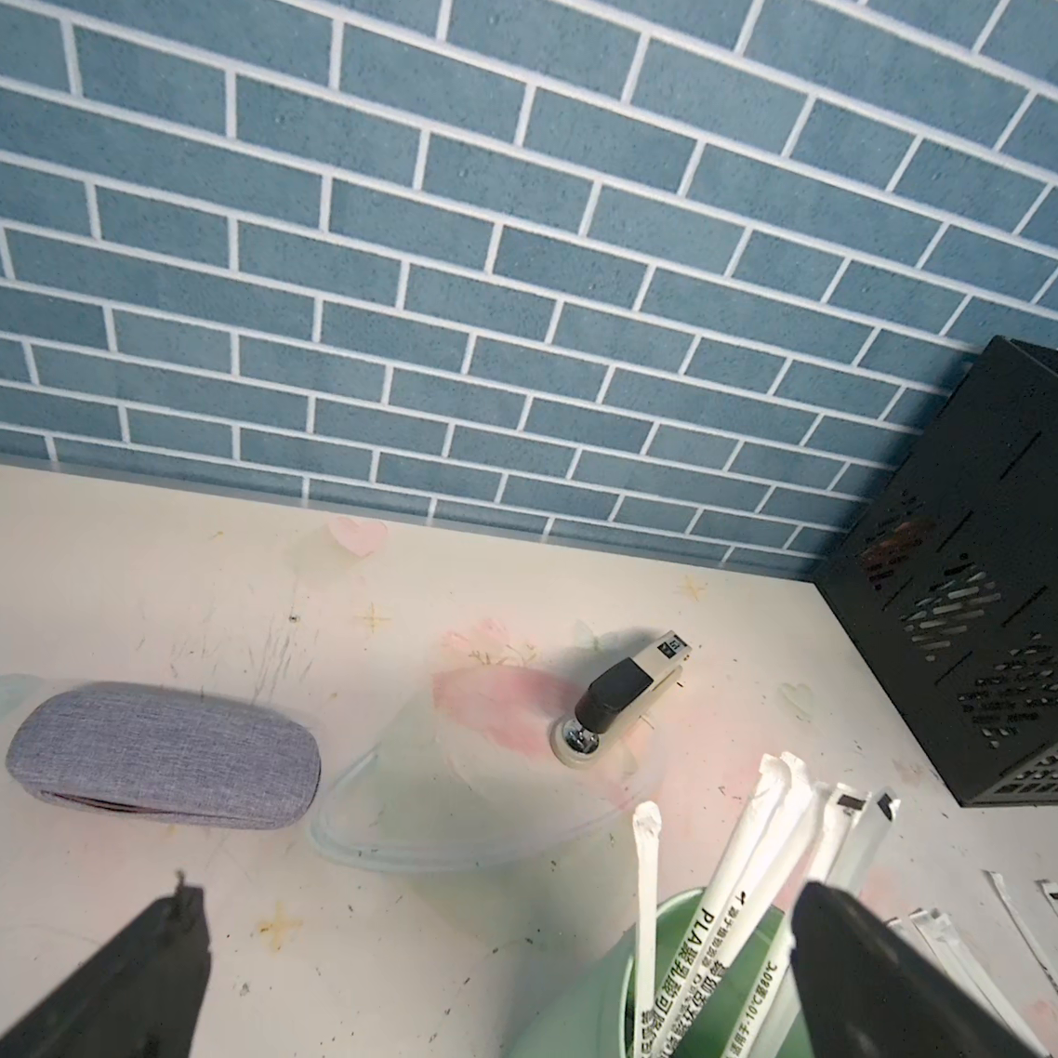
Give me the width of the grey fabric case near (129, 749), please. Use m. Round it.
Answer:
0.07
